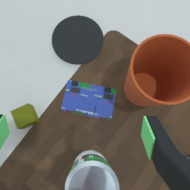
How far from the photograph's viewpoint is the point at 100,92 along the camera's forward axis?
34.3 centimetres

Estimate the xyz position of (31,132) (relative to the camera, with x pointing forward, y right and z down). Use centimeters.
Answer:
(32.7, -10.5, 6.2)

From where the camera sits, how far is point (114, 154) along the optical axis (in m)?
0.326

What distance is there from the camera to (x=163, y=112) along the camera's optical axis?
0.342m

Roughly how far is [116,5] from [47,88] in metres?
0.202

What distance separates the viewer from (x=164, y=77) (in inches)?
12.61

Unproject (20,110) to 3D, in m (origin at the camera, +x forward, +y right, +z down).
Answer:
(0.304, -0.115, 0.024)

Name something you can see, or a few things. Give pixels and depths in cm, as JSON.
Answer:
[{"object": "cup", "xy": [163, 71], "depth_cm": 31.4}, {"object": "cube", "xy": [25, 116], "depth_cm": 30.2}, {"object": "can", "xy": [91, 173], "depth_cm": 19.2}, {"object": "card", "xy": [88, 100], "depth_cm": 34.0}, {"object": "coaster", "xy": [77, 39], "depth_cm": 35.6}]

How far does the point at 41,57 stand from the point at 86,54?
0.080m

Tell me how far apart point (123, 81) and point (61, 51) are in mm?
119

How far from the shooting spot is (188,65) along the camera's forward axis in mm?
260

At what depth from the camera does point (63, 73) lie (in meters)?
0.348

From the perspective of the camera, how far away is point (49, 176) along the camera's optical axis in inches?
12.43

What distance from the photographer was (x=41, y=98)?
13.33 inches
